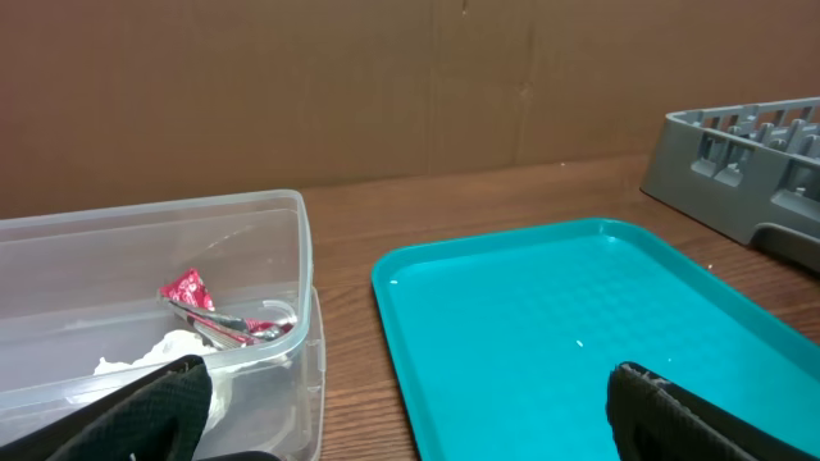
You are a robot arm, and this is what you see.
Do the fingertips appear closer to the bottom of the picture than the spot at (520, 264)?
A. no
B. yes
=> B
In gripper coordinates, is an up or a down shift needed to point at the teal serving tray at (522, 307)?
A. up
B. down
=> B
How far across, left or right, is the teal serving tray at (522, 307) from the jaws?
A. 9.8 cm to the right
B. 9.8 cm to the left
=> A
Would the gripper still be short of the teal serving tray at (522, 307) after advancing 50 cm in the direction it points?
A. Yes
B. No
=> B
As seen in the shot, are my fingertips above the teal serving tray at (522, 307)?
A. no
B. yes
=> A
